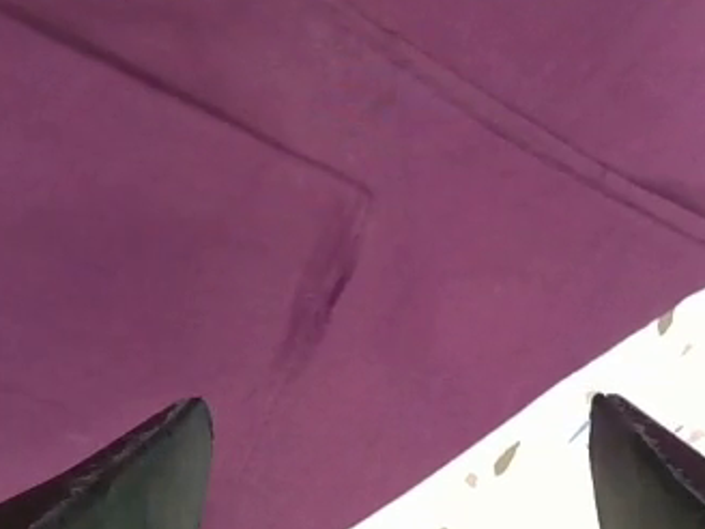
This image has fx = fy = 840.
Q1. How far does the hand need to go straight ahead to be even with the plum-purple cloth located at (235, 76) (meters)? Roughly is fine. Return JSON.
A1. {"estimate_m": 0.10}

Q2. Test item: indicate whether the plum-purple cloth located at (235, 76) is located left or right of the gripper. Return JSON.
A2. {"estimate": "left"}

